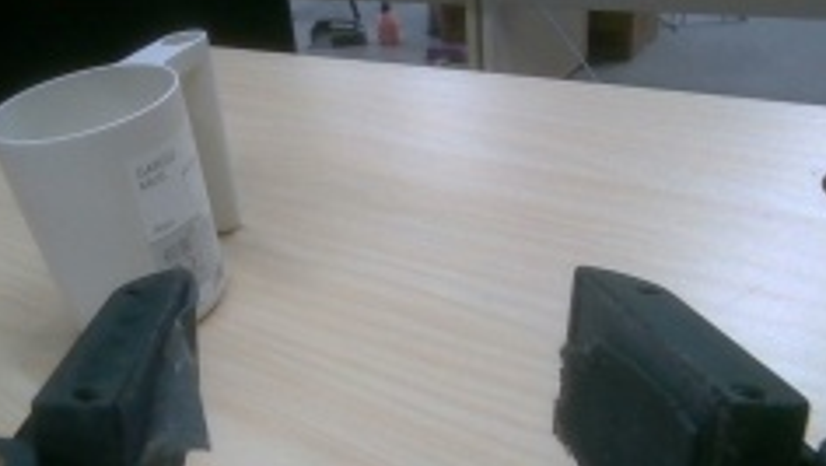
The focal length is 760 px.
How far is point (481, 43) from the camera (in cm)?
175.0
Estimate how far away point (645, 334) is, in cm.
8.3
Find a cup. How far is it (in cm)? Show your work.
Position in the image: (89, 141)
Opposite edges: (27, 219), (201, 179)
Size in pixels = sqrt((201 - 27)**2 + (219 - 179)**2) = 179 px
Physical size ~ 6.7 cm
Distance from the camera = focal length * physical size / size in pixels = 760 * 6.7 / 179 = 28.4 cm
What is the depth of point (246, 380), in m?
0.289
